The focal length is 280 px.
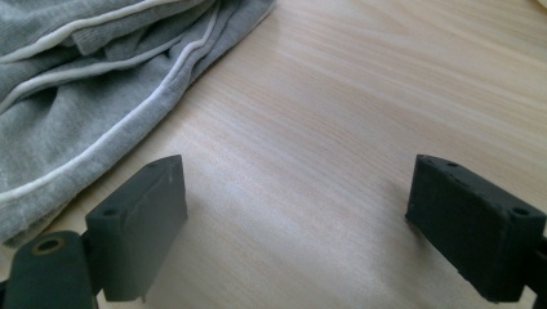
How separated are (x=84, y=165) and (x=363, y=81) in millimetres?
120

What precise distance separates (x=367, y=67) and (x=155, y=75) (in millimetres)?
98

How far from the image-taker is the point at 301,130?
11.9cm

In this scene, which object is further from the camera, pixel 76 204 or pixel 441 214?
pixel 76 204

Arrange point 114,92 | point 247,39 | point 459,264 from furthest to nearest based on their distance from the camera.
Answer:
point 247,39, point 114,92, point 459,264

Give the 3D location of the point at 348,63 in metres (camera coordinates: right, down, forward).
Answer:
(0.037, -0.044, 0.137)

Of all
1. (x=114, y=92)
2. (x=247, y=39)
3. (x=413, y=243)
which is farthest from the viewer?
(x=247, y=39)

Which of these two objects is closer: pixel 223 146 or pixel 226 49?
pixel 223 146

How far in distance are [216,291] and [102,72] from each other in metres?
0.096

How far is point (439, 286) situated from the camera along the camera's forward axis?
90 mm

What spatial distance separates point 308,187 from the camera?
0.106m

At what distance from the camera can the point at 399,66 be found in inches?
5.37

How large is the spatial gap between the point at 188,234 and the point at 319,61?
9.9 cm

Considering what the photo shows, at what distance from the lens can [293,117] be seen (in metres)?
0.122

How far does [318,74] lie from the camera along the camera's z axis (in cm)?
13.4

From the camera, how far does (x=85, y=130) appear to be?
114 millimetres

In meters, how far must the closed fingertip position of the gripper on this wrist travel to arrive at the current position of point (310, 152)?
0.010

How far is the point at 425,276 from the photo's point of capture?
0.091m

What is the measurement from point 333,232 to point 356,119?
2.00 inches

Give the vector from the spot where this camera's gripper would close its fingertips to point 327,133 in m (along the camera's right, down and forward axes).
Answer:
(0.014, -0.015, 0.006)

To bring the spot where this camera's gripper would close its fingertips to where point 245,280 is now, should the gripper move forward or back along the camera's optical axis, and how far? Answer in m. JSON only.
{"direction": "back", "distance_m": 0.021}

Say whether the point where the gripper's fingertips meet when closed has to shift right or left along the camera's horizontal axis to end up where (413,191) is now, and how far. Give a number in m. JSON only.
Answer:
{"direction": "right", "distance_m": 0.035}

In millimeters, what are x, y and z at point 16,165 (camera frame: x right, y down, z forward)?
(-98, 4, 106)

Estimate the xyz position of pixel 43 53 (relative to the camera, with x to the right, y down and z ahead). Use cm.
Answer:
(-8.7, -3.8, 10.6)

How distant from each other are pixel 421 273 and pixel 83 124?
13.8cm

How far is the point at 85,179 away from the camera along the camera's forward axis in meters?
0.097

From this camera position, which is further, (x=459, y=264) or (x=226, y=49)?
(x=226, y=49)
